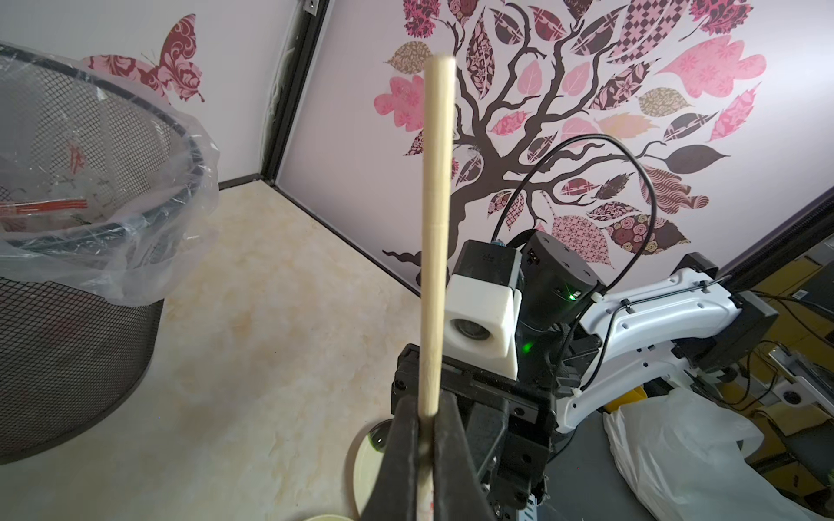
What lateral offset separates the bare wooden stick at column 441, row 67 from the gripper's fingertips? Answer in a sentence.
The arm's lateral step to align the jaws with the bare wooden stick at column 441, row 67 is 0.4 cm to the right.
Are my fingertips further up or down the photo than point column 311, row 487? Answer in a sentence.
In the photo, the fingertips appear further up.
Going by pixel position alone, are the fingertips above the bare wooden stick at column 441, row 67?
No.
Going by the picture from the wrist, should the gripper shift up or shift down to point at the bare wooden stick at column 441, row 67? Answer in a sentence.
In the wrist camera image, pointing straight at the bare wooden stick at column 441, row 67 requires the gripper to move up.
